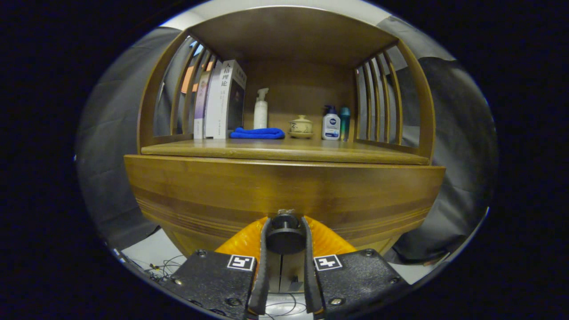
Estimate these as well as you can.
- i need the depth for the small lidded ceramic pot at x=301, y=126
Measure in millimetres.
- About 415 millimetres.
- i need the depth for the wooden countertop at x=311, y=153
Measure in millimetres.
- About 156 millimetres.
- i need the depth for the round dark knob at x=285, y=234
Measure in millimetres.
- About 100 millimetres.
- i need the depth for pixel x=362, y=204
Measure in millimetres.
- About 154 millimetres.
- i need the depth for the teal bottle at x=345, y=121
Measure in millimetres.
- About 467 millimetres.
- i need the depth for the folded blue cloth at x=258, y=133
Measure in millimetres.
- About 352 millimetres.
